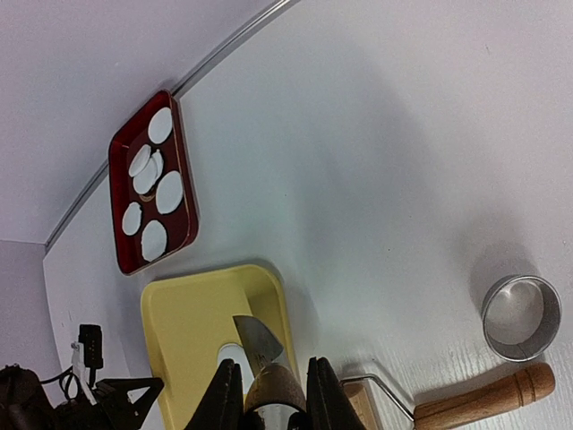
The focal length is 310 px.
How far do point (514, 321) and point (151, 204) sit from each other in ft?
1.416

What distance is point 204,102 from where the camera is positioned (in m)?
0.377

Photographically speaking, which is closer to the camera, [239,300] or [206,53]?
[239,300]

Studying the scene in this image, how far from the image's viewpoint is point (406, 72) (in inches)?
9.82

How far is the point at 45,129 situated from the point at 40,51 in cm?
15.6

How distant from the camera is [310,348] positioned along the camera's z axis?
0.267m

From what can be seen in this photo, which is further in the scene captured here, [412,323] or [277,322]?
[277,322]

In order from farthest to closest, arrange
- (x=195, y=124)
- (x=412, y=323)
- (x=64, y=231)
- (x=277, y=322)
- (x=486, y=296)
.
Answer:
(x=64, y=231)
(x=195, y=124)
(x=277, y=322)
(x=412, y=323)
(x=486, y=296)

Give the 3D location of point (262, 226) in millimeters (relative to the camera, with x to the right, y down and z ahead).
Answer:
(-18, 10, 309)

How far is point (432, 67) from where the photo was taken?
0.777 feet

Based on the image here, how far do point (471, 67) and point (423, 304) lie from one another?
211 mm

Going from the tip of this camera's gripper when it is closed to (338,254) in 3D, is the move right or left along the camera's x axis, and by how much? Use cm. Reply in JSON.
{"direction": "right", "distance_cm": 4.9}

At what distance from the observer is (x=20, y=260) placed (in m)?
0.617

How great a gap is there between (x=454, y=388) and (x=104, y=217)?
54.6 centimetres

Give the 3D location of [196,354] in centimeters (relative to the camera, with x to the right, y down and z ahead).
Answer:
(-10.0, 16.5, 33.4)

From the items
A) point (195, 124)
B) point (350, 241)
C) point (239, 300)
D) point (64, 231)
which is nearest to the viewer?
point (350, 241)

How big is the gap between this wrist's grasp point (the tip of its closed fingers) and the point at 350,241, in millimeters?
180

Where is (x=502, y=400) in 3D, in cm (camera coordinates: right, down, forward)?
(16.2, 13.5, 15.6)

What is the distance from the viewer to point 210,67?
389 millimetres

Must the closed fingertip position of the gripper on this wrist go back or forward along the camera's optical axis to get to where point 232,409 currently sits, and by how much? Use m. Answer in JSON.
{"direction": "back", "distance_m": 0.030}

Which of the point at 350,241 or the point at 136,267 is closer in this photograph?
the point at 350,241

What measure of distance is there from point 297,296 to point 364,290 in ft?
0.211

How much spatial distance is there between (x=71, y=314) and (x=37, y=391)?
0.403 metres

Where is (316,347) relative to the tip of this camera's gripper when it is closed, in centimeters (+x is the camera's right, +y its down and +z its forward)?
(3.1, 6.9, 17.1)

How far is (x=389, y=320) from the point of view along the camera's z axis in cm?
23.6

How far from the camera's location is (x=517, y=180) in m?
0.194

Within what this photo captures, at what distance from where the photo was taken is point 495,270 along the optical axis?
0.646ft
